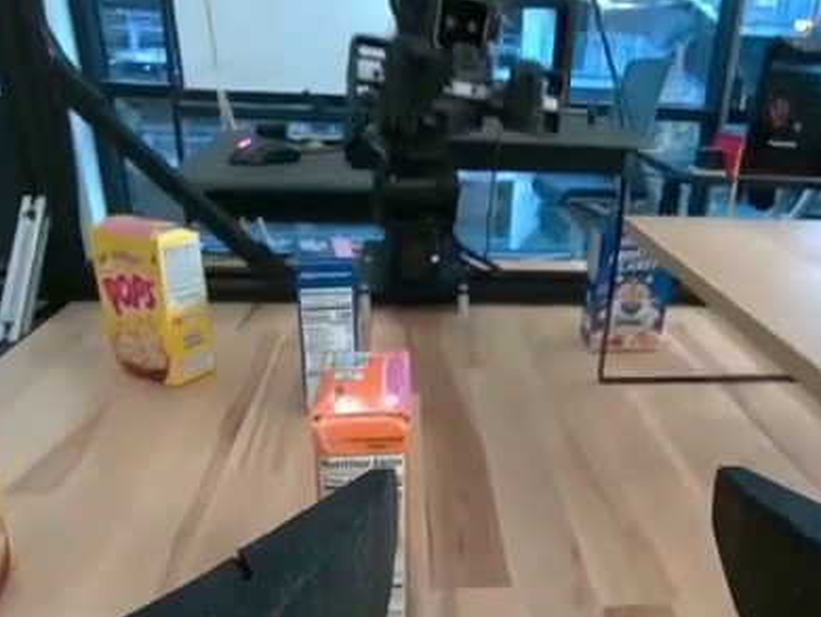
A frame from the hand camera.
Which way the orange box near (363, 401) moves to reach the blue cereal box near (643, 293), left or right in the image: right.
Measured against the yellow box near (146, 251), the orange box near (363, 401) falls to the right in the image.
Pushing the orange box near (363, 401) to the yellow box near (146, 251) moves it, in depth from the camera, farther
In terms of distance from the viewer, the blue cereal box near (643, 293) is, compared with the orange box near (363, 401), farther.
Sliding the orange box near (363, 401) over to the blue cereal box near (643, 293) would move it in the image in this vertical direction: up.
